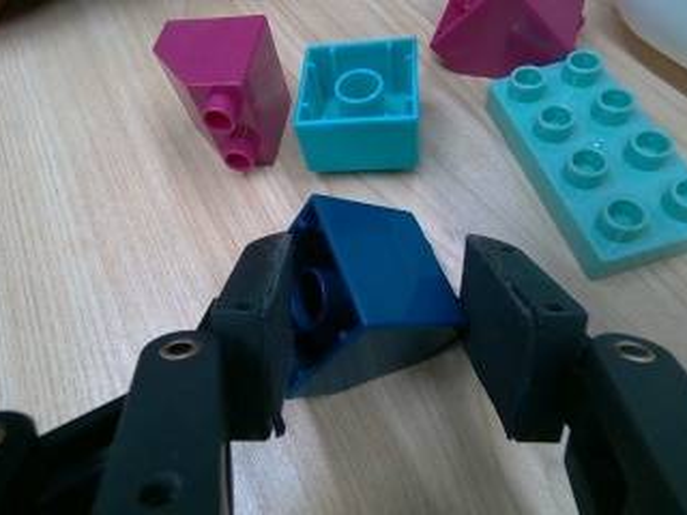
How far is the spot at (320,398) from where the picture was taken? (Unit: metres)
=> around 0.106 metres
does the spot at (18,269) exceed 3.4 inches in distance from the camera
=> yes
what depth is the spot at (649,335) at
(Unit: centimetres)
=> around 10.3 centimetres
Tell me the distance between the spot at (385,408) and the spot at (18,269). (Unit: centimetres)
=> around 11.7 centimetres
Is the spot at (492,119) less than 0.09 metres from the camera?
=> no
